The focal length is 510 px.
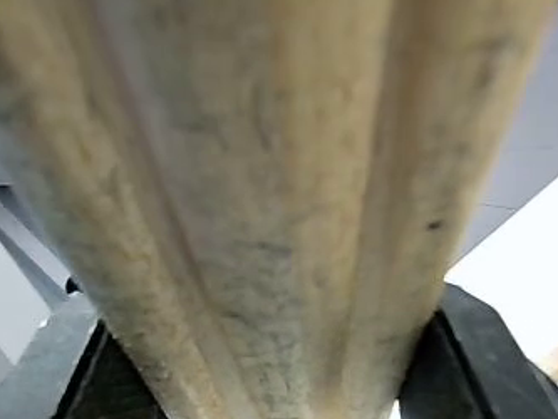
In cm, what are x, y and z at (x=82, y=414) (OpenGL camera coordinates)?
(-2.3, -2.4, -5.9)

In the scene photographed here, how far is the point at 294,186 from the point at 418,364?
0.132ft

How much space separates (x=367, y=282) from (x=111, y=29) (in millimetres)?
38

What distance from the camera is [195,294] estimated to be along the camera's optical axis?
2.36 inches

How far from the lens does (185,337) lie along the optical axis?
6.5cm

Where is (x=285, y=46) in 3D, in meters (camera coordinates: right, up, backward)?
(0.001, 0.013, -0.042)

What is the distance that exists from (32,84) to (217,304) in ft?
0.099

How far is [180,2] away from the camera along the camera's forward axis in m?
0.040

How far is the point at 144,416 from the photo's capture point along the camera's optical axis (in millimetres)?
79

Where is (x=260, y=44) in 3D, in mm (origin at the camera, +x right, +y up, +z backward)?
(-1, 13, -41)

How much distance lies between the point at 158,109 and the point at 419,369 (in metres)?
0.054

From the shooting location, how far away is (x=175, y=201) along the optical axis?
0.053 metres

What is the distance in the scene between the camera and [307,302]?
0.196 ft

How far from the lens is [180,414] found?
79 millimetres

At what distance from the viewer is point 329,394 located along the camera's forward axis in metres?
0.078

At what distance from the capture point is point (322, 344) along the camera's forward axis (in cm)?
6.7

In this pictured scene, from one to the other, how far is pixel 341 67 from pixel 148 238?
0.089 ft

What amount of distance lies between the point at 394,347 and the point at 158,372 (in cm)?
3.3
